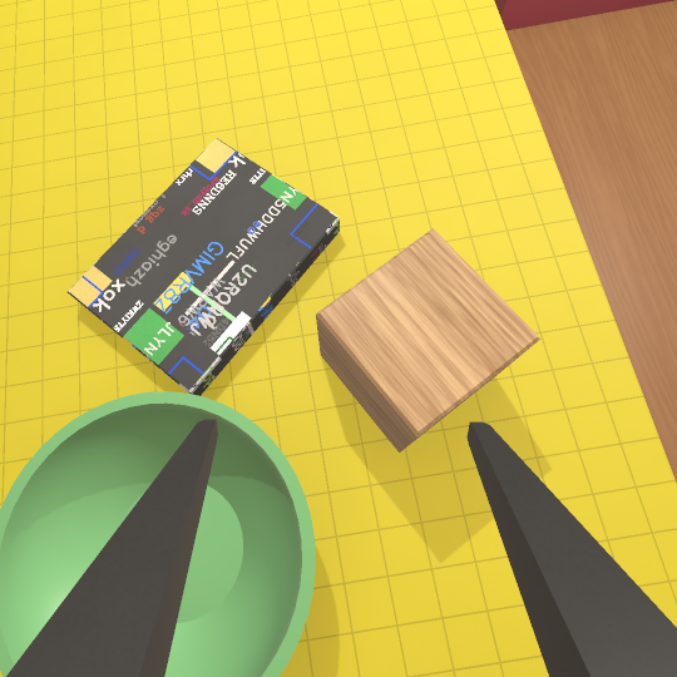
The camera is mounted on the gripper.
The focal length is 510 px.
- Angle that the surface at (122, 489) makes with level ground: 35 deg
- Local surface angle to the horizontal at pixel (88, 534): 38 deg
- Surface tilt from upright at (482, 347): 90 deg
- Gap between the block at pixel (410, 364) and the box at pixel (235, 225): 3.1 cm
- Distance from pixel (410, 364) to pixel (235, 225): 11.4 cm
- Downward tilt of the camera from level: 72 deg
